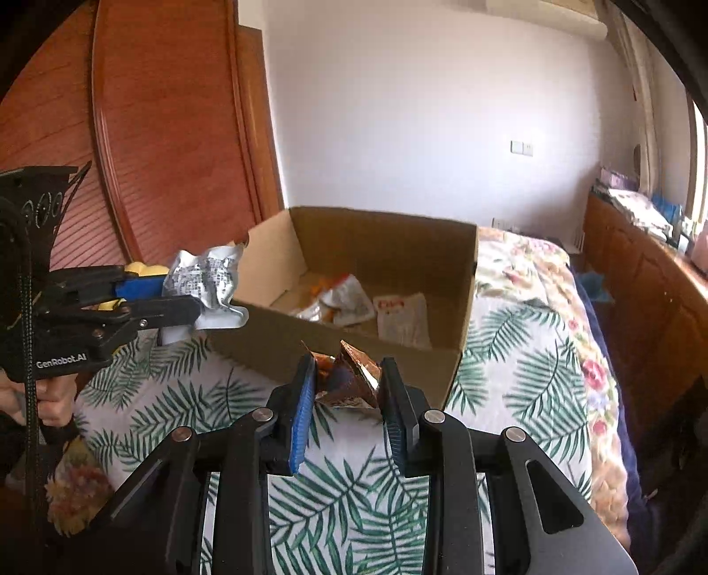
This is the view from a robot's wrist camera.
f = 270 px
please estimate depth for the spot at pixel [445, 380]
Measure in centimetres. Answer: The depth is 17.5 cm.
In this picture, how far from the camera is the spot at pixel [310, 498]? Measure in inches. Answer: The depth is 7.3 in.
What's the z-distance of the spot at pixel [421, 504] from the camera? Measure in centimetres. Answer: About 17.3 cm.
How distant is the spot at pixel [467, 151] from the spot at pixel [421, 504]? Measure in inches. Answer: ~77.3 in
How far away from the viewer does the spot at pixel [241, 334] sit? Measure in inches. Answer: About 10.4 in from the camera.
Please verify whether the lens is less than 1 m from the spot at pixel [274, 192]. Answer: No
